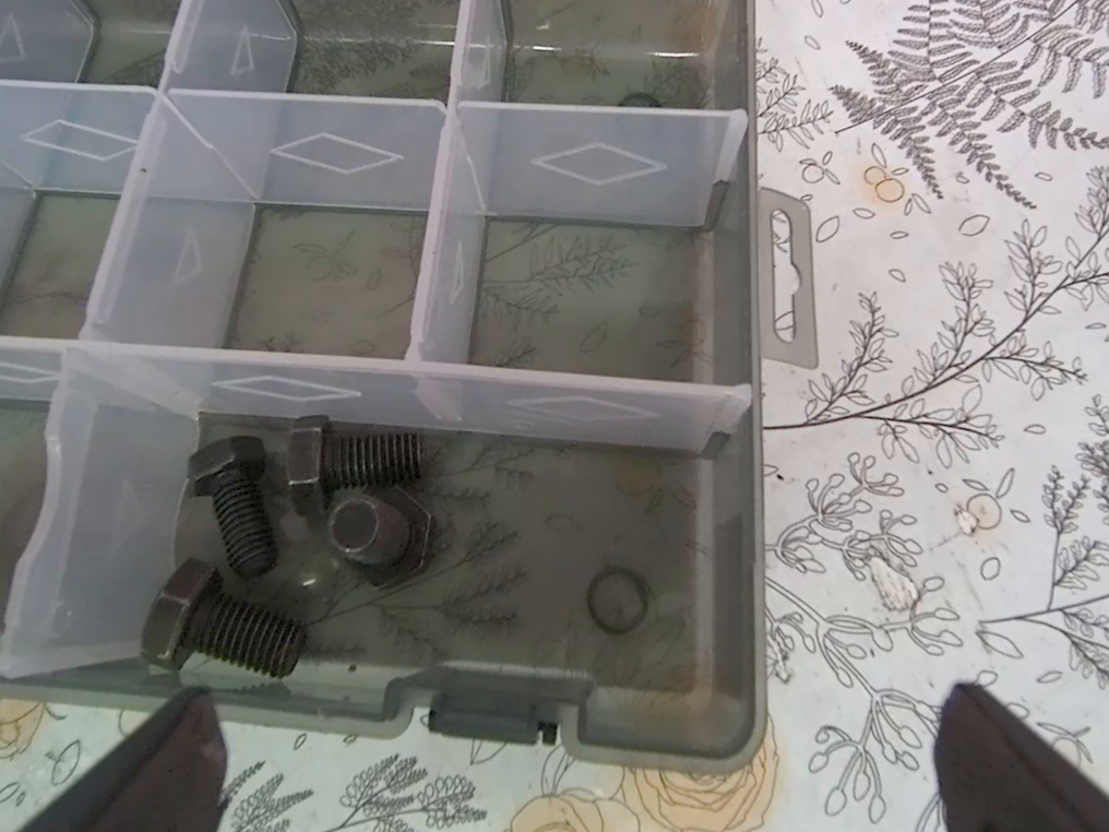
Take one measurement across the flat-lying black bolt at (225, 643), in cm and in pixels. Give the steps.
True size ≈ 3.3 cm
Opposite edges: (157, 598), (276, 677)
Apparent size = √((276 − 157)² + (677 − 598)²) = 143 px
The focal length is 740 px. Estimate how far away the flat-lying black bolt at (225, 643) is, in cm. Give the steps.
Depth = focal length × true size ÷ apparent size = 740 × 3.3 ÷ 143 = 17.1 cm
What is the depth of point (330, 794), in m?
0.182
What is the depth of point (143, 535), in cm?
18.0
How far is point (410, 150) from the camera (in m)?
0.200
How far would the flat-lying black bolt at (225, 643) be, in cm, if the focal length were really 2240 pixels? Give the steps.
Depth = focal length × true size ÷ apparent size = 2240 × 3.3 ÷ 143 = 51.7 cm
